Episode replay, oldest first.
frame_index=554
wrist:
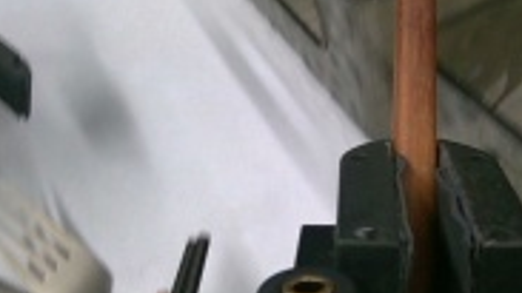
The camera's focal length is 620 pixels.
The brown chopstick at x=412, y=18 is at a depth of 105 mm.
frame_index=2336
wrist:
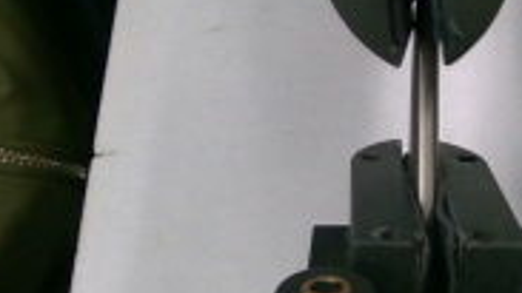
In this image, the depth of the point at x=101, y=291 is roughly 157 mm.
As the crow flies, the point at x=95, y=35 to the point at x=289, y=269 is 146 mm.
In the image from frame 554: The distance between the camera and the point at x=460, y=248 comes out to 75 mm.
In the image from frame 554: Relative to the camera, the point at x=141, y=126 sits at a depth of 298 mm.
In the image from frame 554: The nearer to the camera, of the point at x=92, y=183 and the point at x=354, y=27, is the point at x=354, y=27.
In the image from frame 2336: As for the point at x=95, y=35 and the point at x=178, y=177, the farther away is the point at x=95, y=35.
